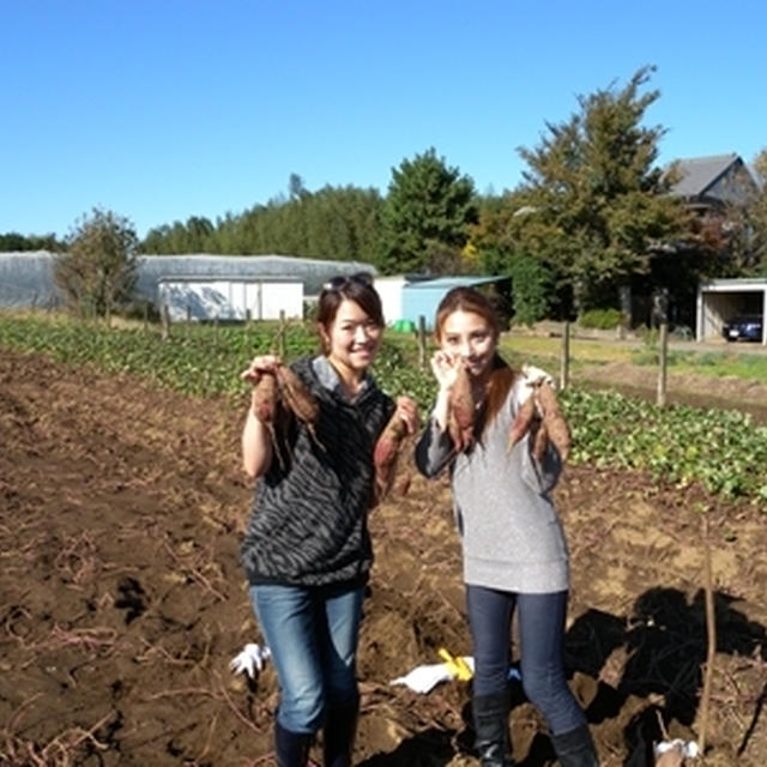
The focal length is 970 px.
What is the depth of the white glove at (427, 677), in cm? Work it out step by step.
Edges: (390, 684), (474, 660)
Actual size ≈ 35.3 cm
Size in the image = √((474 − 390)² + (684 − 660)²) = 87 px
Depth = focal length × actual size ÷ size in the image = 970 × 35.3 ÷ 87 = 393.6 cm
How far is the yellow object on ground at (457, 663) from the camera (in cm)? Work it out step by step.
Edges: (438, 654), (473, 670)
Actual size ≈ 16.0 cm
Size in the image = √((473 − 438)² + (670 − 654)²) = 38 px
Depth = focal length × actual size ÷ size in the image = 970 × 16.0 ÷ 38 = 408.4 cm
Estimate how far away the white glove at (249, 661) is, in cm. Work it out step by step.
Edges: (256, 643), (238, 675)
Actual size ≈ 15.7 cm
Size in the image = √((256 − 238)² + (675 − 643)²) = 37 px
Depth = focal length × actual size ÷ size in the image = 970 × 15.7 ÷ 37 = 411.6 cm
